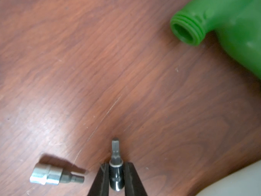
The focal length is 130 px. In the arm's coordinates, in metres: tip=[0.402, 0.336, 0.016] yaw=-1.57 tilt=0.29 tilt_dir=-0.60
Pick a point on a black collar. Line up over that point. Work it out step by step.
Black collar: pixel (116, 176)
Spot straight below the gripper: (118, 171)
Offset right in the picture ≈ -0.004 m
Offset up in the picture ≈ 0.004 m
Picture right, in the arm's axes = (cos(yaw), sin(yaw)) = (cos(-1.57), sin(-1.57)) = (0.001, -1.000)
Picture up, in the arm's axes = (-sin(yaw), cos(yaw)) = (1.000, 0.001)
Move = offset right * picture right + offset up * picture up = -0.004 * (0.001, -1.000) + 0.004 * (1.000, 0.001) = (0.004, 0.004) m
Goal = tip + move = (0.402, 0.336) + (0.004, 0.004) = (0.406, 0.340) m
Length of the move = sqrt(0.004^2 + 0.004^2) = 0.006 m
Already lined up (within 0.02 m)? 0.006 < 0.02, so yes
